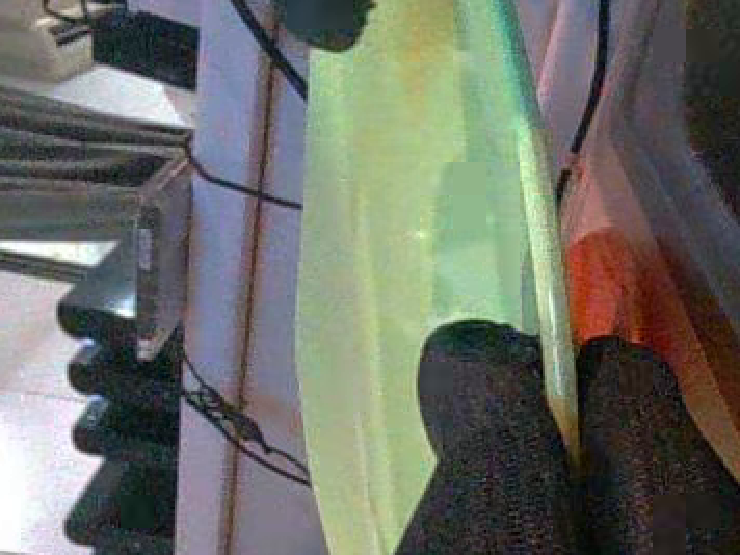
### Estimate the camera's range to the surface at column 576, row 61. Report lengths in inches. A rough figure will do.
19

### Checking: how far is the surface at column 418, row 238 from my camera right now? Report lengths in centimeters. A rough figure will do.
19

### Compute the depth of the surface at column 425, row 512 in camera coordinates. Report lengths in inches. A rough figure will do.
3

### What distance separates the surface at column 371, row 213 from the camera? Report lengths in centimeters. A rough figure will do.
21

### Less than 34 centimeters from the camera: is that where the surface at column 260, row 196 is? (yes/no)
No

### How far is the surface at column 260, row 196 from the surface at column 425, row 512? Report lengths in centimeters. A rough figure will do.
48

